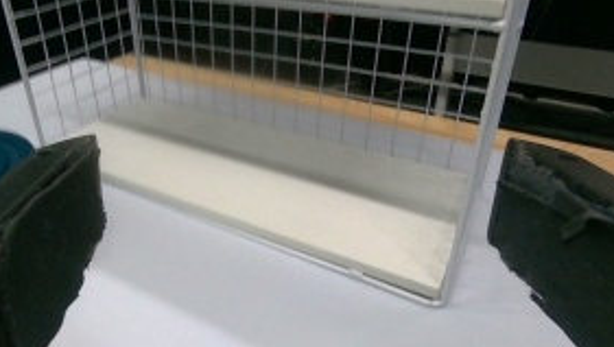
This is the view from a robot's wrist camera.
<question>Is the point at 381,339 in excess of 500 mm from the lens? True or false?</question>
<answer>false</answer>
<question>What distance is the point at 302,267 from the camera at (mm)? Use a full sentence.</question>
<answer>Looking through the camera, the point at 302,267 is about 356 mm away.</answer>
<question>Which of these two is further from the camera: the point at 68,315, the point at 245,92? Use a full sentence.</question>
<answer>As for the point at 68,315 and the point at 245,92, the farther away is the point at 245,92.</answer>
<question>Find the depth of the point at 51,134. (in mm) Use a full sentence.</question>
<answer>The depth of the point at 51,134 is 506 mm.</answer>
